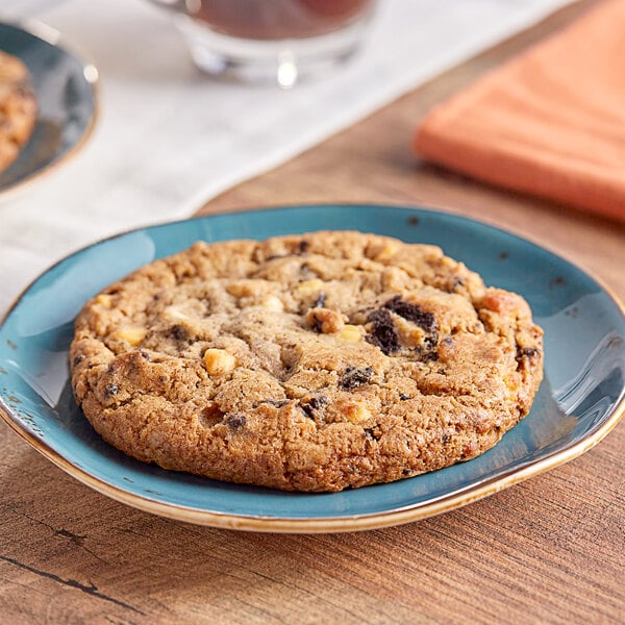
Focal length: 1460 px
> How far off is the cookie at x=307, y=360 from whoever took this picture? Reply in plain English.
The camera is 31.7 centimeters from the cookie at x=307, y=360.
